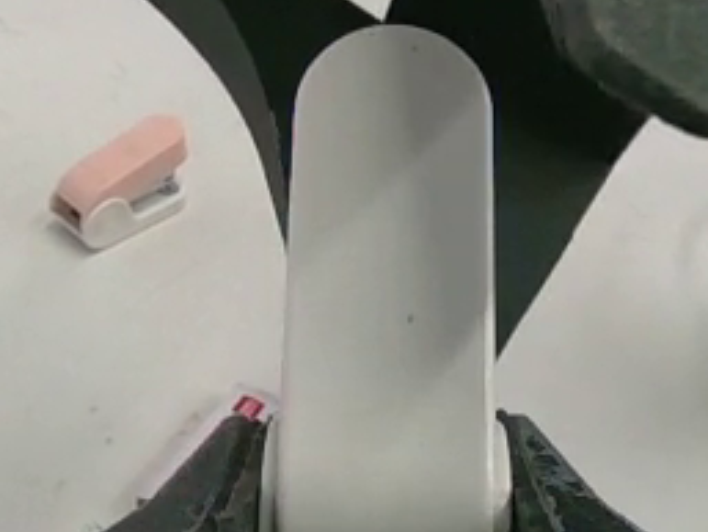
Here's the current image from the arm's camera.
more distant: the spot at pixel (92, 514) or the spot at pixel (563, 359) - the spot at pixel (563, 359)
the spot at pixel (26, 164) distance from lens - 53 centimeters
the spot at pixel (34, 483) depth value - 40 centimeters
